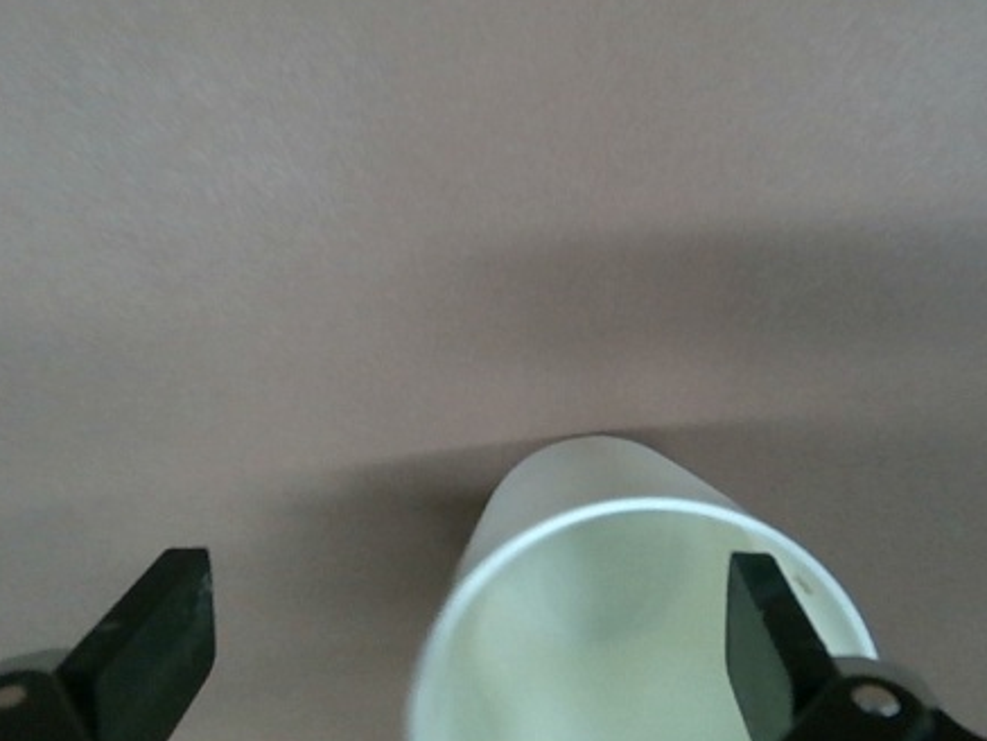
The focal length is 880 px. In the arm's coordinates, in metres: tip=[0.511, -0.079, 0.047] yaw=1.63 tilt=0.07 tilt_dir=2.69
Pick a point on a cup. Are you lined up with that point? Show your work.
Cup: pixel (570, 683)
Where the gripper would land: (469, 600)
Gap right in the picture ~ 0.022 m
Gap up in the picture ~ -0.038 m
Picture right, in the arm's axes = (cos(yaw), sin(yaw)) = (cos(1.63), sin(1.63)) = (-0.059, 0.998)
Picture up, in the arm's axes = (-sin(yaw), cos(yaw)) = (-0.998, -0.059)
Move = gap right * picture right + gap up * picture up = 0.022 * (-0.059, 0.998) + (-0.038) * (-0.998, -0.059) = (0.037, 0.024) m
Target = tip + move = (0.511, -0.079) + (0.037, 0.024) = (0.548, -0.055) m
Distance to move = sqrt(0.037**2 + 0.024**2) = 0.044 m
Lined up (within 0.02 m)? 0.044 >= 0.02, so no
